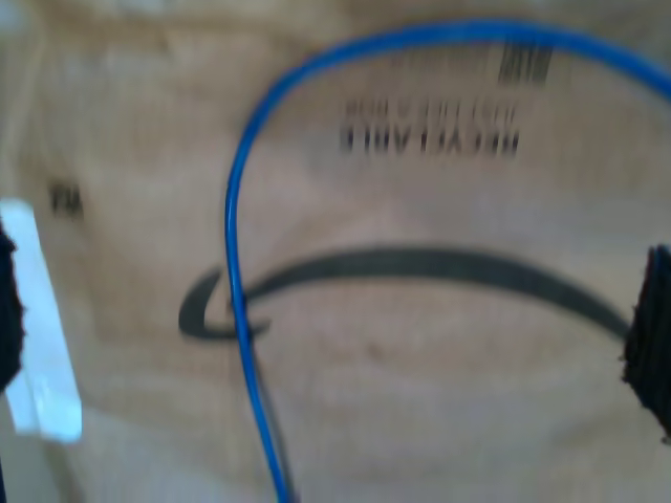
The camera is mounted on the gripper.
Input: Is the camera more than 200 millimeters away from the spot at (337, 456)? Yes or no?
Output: Yes
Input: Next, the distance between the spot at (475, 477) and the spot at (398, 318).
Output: About 120 millimeters
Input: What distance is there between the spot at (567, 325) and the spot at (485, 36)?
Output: About 161 millimeters
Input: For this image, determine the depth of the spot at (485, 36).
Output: About 294 millimeters
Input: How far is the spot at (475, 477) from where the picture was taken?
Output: About 393 millimeters
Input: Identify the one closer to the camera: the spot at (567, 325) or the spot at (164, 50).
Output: The spot at (164, 50)
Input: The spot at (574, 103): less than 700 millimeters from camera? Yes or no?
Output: Yes
